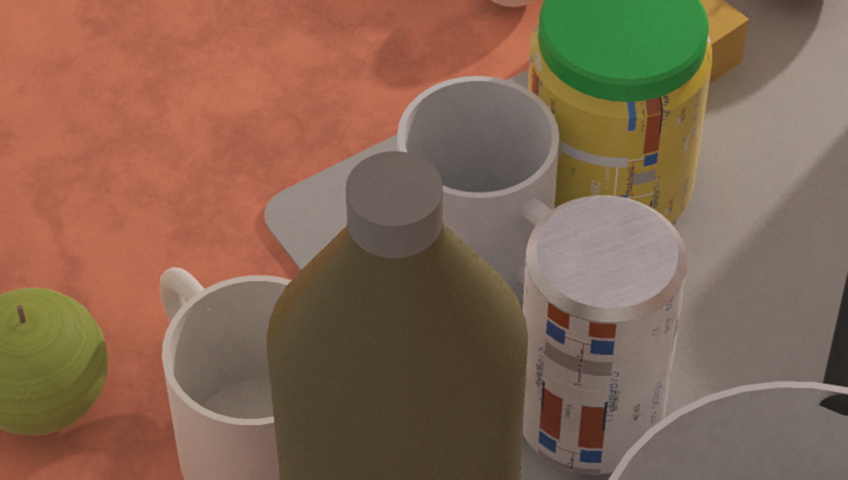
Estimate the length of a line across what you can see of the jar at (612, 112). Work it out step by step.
Real size: about 7.1 cm
Edges: (552, 112), (704, 112)
Size in pixels = 704 - 552 = 152 px
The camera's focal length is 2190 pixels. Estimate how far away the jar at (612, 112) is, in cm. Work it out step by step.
Distance from the camera = focal length * real size / size in pixels = 2190 * 7.1 / 152 = 102.3 cm
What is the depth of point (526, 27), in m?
1.15
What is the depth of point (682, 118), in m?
0.99
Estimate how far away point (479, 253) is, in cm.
99.0
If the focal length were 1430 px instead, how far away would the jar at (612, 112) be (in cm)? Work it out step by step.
Distance from the camera = focal length * real size / size in pixels = 1430 * 7.1 / 152 = 66.8 cm
